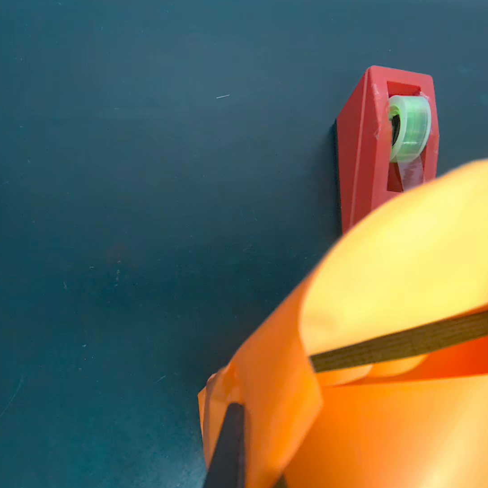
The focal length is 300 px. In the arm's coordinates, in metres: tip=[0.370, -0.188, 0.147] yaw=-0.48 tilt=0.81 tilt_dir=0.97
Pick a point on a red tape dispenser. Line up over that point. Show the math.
Red tape dispenser: pixel (366, 145)
Going straight down, the gripper lands at: (214, 391)
Gap right in the picture ≈ 0.117 m
Gap up in the picture ≈ 0.175 m
Picture right, in the arm's axes = (cos(yaw), sin(yaw)) = (cos(-0.48), sin(-0.48)) = (0.887, -0.462)
Picture up, in the arm's axes = (-sin(yaw), cos(yaw)) = (0.462, 0.887)
Move = gap right * picture right + gap up * picture up = 0.117 * (0.887, -0.462) + 0.175 * (0.462, 0.887) = (0.185, 0.101) m
Target = tip + move = (0.370, -0.188) + (0.185, 0.101) = (0.555, -0.087) m
Distance to move = sqrt(0.185^2 + 0.101^2) = 0.211 m
Lined up before the move (within 0.02 m)? 0.211 >= 0.02, so no
